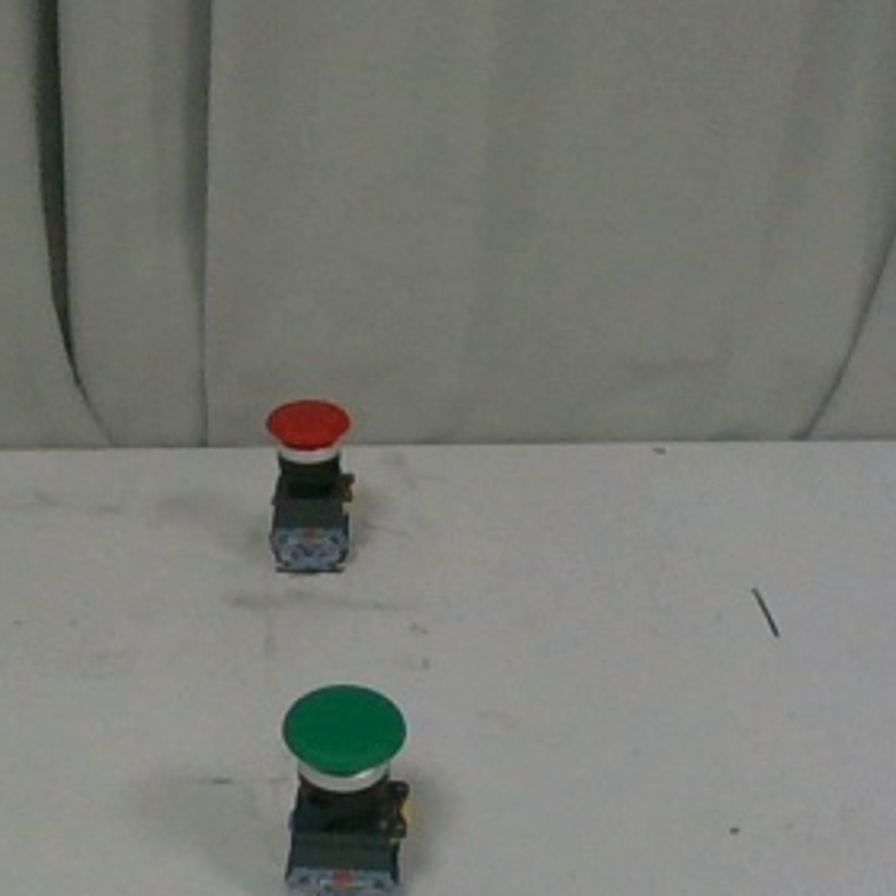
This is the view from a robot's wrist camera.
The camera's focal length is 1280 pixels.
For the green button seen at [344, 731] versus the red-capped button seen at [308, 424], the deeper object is the red-capped button.
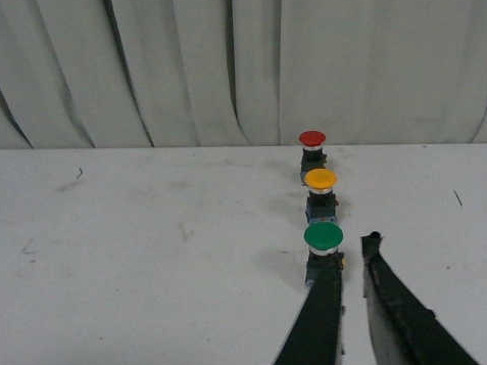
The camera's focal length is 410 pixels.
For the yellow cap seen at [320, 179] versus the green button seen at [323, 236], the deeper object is the yellow cap.
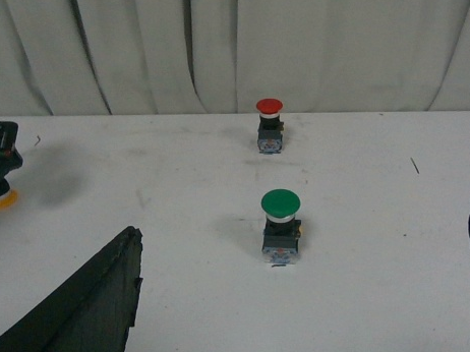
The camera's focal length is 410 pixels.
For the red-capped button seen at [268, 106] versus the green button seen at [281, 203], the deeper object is the red-capped button.
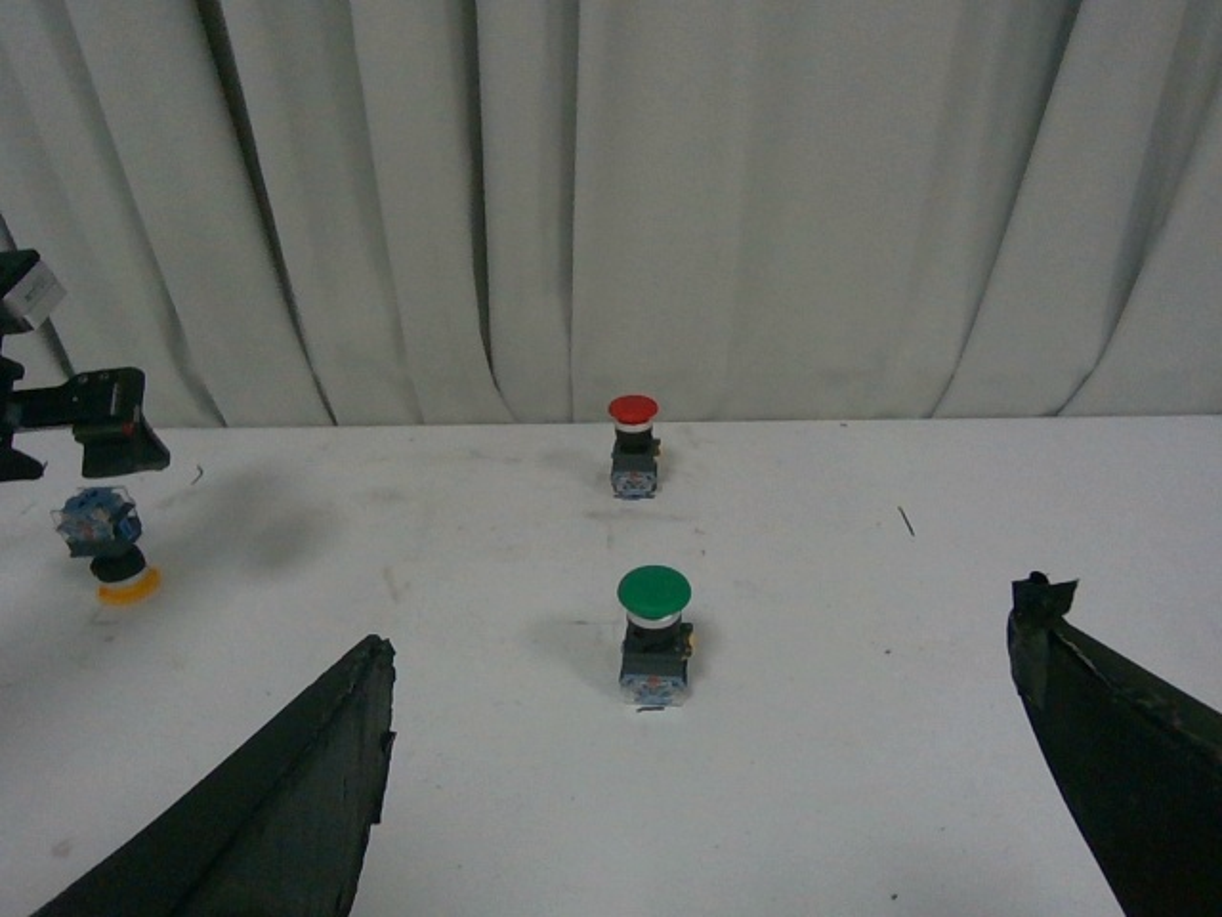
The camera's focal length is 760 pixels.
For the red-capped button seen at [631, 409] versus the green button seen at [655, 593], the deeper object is the red-capped button.
